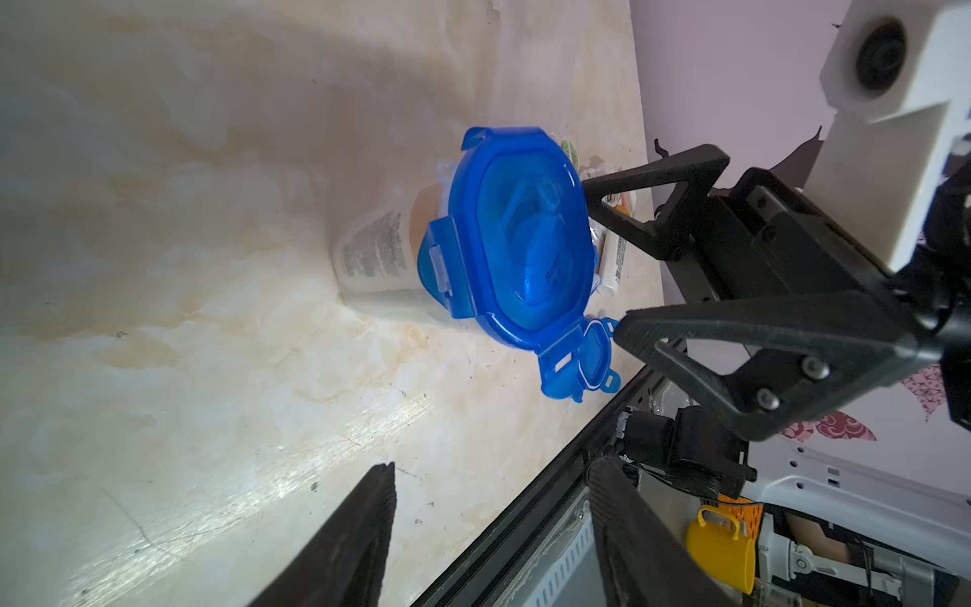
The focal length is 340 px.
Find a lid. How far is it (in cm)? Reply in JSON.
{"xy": [507, 254], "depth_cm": 13.0}
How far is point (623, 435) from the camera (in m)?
0.460
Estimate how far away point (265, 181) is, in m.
0.197
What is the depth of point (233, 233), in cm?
18.6
